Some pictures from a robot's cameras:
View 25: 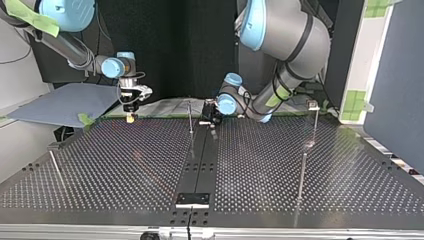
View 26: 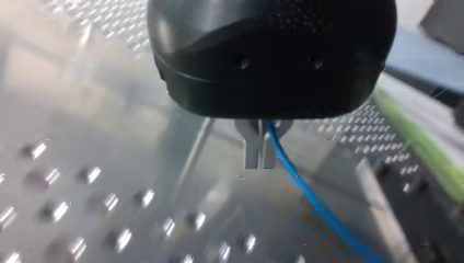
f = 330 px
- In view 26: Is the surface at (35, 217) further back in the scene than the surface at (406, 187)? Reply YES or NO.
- NO
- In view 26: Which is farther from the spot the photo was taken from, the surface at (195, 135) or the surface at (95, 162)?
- I'd go with the surface at (195, 135).
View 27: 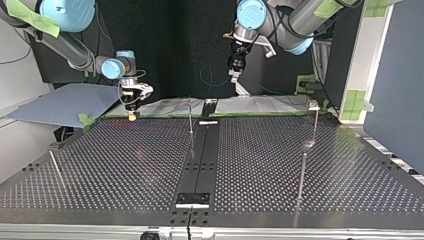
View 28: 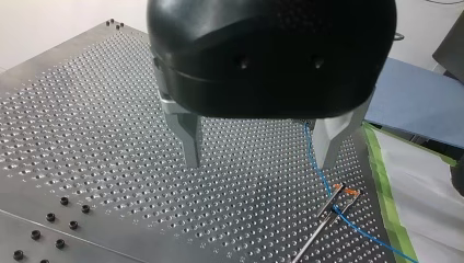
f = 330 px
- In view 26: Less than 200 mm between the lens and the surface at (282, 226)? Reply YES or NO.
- YES
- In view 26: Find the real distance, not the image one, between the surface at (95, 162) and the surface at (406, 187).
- Approximately 190 mm.
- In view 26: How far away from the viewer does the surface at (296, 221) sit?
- 143 mm.
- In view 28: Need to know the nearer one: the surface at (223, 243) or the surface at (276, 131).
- the surface at (223, 243)
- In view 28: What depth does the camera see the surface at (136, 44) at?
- Its depth is about 921 mm.
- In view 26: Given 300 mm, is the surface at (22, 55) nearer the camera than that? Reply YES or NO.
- YES
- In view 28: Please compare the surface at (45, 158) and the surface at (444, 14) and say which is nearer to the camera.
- Closer: the surface at (45, 158)
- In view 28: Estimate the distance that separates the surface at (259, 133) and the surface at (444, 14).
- 1200 mm or so.
